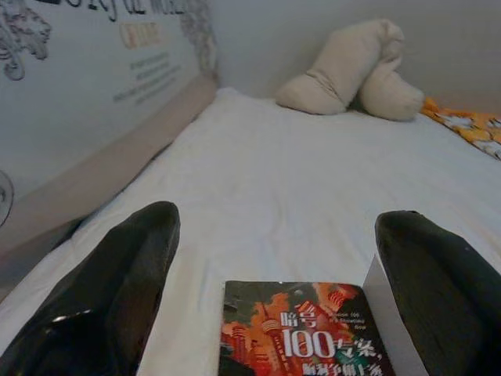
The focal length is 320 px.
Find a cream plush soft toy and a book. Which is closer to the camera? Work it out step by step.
Cream plush soft toy: pixel (361, 56), depth ≈ 96.3 cm
Book: pixel (284, 328), depth ≈ 29.4 cm
Compare the depths: 29.4 < 96.3
Answer: book
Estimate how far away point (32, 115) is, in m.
0.347
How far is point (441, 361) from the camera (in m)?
0.069
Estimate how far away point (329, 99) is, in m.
0.983
